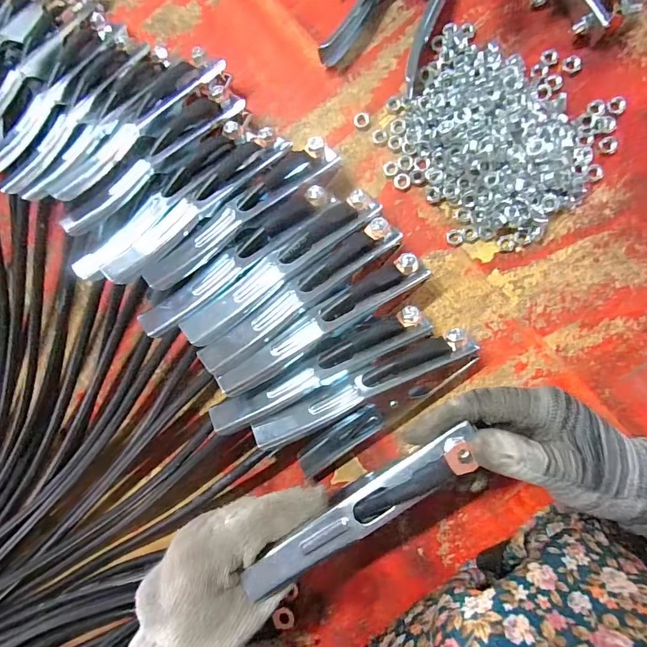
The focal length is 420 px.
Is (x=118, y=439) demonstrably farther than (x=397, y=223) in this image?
Yes

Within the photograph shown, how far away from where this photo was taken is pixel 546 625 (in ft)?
0.627

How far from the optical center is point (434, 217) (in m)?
0.335

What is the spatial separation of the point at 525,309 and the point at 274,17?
0.316 meters

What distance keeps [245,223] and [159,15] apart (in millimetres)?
230

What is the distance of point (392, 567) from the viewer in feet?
1.105

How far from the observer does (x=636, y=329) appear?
31.1 centimetres

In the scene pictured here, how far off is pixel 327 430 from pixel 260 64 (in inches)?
12.33

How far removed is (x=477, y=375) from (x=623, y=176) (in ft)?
0.597

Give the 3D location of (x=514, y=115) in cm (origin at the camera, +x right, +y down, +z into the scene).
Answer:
(13.7, -14.9, 30.1)

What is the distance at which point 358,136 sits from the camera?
1.127 feet

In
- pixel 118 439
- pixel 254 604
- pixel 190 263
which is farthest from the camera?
pixel 118 439

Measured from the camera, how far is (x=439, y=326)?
0.335 m

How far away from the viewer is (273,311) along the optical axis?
0.956ft

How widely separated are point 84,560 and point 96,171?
0.332 meters

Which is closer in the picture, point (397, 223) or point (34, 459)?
point (397, 223)

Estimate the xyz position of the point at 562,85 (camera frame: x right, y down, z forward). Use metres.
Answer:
(0.178, -0.178, 0.313)

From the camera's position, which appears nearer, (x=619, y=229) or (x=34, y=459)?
(x=619, y=229)

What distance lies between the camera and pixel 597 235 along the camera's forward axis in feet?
1.029

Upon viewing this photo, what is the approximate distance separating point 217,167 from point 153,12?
0.603 feet

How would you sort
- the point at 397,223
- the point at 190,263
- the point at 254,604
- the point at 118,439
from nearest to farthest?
the point at 254,604
the point at 190,263
the point at 397,223
the point at 118,439

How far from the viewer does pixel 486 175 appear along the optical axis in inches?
12.28

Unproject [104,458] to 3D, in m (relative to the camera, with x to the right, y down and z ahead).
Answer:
(-0.196, 0.121, 0.376)
